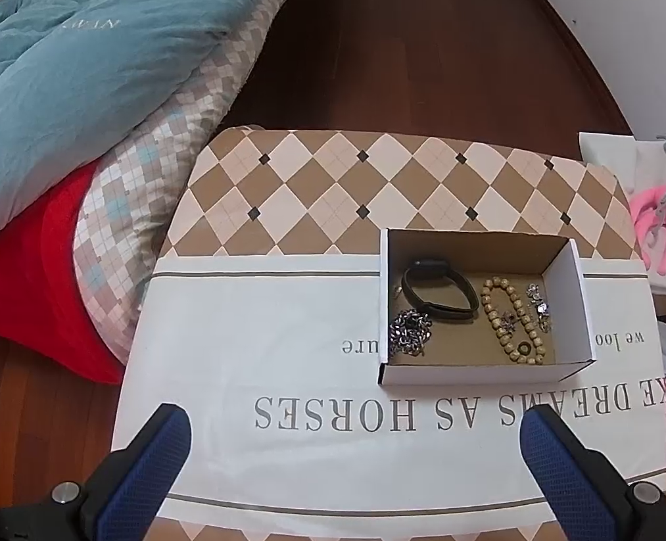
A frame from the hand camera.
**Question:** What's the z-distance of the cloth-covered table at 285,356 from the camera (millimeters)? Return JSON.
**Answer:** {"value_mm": 365}

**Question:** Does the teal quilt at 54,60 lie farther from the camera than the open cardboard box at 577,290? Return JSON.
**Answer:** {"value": true}

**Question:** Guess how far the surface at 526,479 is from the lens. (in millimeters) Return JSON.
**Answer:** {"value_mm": 292}

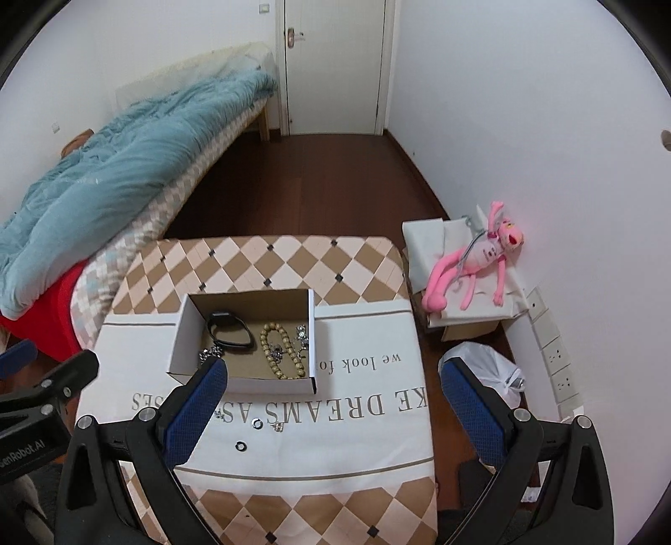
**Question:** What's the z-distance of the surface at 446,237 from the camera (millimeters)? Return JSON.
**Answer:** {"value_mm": 858}

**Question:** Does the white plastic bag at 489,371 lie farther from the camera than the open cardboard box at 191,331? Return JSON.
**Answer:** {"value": true}

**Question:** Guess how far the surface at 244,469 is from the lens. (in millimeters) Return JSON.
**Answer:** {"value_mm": 243}

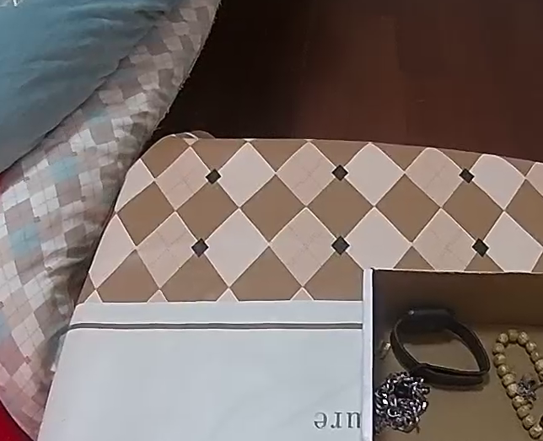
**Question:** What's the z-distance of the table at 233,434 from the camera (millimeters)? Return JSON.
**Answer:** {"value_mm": 344}

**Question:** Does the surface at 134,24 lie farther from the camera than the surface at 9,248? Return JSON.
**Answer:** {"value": true}

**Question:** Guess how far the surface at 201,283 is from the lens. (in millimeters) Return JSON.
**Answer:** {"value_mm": 426}

